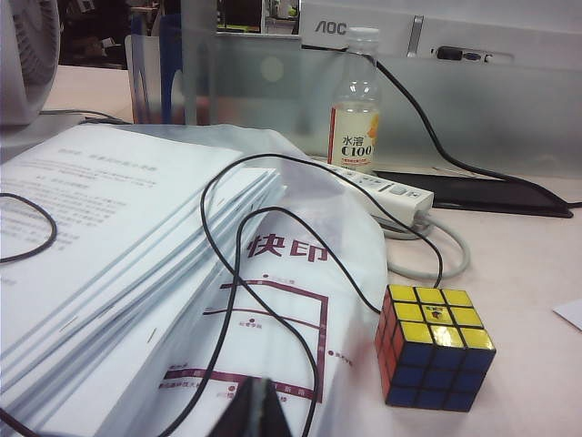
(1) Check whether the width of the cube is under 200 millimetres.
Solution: Yes
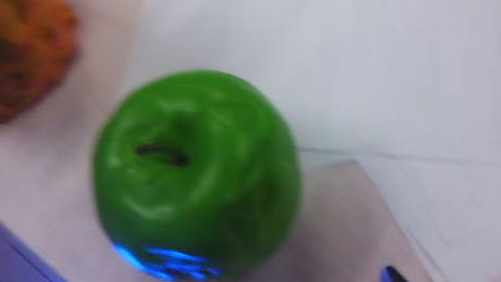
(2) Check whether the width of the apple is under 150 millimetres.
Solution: Yes
